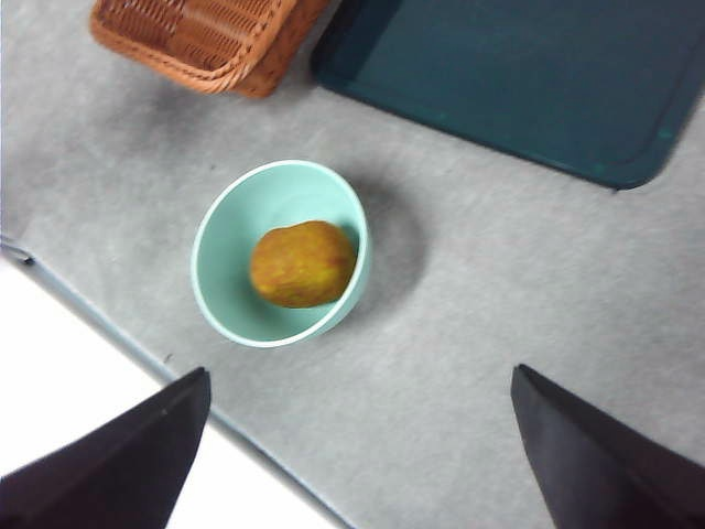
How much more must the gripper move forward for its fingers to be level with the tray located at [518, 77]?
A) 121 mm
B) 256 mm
B

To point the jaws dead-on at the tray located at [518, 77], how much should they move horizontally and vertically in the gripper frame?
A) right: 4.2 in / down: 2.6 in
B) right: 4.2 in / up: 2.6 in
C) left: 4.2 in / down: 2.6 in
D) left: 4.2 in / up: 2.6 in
B

